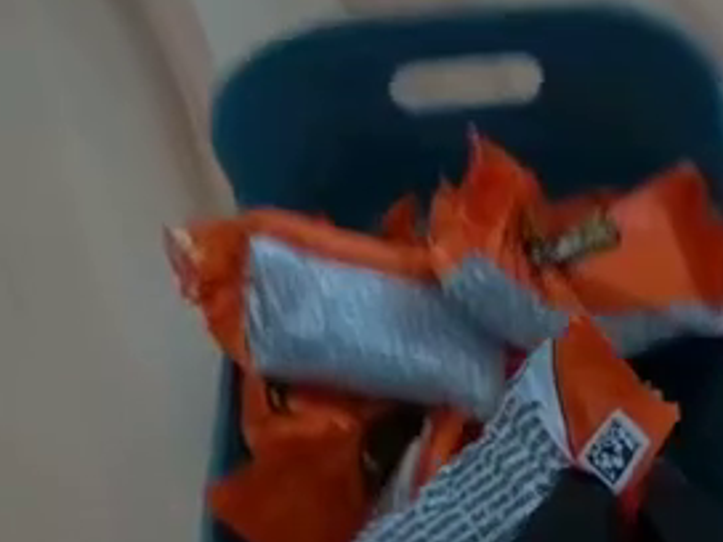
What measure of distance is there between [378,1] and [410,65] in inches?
3.80

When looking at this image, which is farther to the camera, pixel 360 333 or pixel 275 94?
pixel 275 94

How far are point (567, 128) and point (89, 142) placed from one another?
14.8 centimetres

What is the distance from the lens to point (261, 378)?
6.44 inches

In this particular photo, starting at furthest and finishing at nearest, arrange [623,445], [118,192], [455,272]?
1. [118,192]
2. [455,272]
3. [623,445]

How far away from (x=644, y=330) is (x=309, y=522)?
0.234ft

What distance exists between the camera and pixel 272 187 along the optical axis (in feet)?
0.64

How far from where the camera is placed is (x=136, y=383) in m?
0.23

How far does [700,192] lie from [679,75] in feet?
0.08

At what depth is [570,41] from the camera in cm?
18.1

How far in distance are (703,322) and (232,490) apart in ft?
0.30

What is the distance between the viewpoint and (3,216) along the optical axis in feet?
0.87

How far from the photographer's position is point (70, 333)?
23.8cm

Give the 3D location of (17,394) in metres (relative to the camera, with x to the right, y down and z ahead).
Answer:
(-0.084, 0.032, 0.232)

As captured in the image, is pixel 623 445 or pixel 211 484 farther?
pixel 211 484

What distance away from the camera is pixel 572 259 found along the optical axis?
0.16 meters

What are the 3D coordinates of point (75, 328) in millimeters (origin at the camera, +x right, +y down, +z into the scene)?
(-72, 16, 239)

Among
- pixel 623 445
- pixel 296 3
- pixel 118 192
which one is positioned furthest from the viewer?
pixel 296 3

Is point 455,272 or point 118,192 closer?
point 455,272

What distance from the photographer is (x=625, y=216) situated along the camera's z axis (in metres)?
0.16

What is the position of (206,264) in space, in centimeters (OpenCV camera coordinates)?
(-2.8, -0.1, 16.8)

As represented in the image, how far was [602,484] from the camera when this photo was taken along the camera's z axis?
3.66 inches

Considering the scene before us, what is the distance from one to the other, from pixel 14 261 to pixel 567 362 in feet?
0.61
